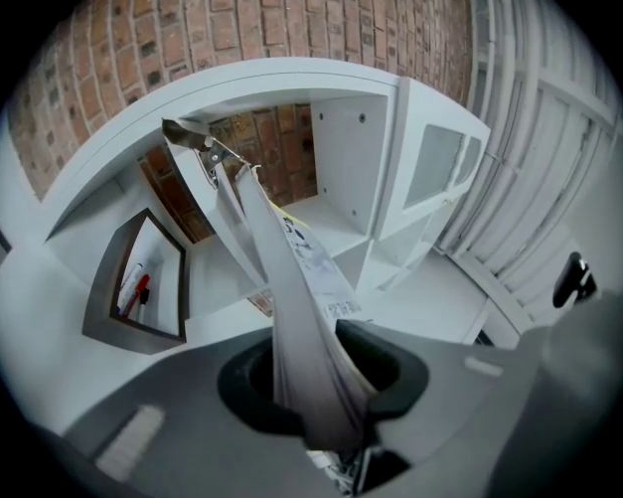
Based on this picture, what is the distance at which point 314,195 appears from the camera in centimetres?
54.3

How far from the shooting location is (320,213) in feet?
1.284

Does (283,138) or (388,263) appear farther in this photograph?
(388,263)

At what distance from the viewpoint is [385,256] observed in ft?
2.466

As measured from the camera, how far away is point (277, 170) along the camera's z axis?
0.424m

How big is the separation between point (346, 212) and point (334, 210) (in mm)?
50

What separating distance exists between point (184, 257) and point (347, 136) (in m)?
0.406

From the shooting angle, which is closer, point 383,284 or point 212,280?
point 212,280

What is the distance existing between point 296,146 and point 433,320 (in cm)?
150.1

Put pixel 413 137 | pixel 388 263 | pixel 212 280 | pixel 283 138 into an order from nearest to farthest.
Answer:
pixel 413 137 → pixel 212 280 → pixel 283 138 → pixel 388 263

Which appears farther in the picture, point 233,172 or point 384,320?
point 384,320

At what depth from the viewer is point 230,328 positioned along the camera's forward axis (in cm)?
47.5

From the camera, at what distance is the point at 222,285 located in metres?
0.270

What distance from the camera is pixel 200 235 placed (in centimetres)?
43.6

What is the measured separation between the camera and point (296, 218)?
387 millimetres

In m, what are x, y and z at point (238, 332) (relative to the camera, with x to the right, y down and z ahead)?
(-0.288, 0.330, 0.518)

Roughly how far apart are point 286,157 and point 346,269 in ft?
1.412

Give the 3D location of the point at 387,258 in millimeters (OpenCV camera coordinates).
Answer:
(402, 54, 744)

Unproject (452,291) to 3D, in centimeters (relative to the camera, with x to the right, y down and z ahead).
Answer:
(135.8, 41.9, 108.5)

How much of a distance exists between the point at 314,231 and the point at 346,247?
85 millimetres

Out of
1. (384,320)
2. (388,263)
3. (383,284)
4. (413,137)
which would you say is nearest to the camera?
(413,137)

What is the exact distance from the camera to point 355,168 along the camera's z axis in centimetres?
25.5

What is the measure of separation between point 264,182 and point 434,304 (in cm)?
152.7
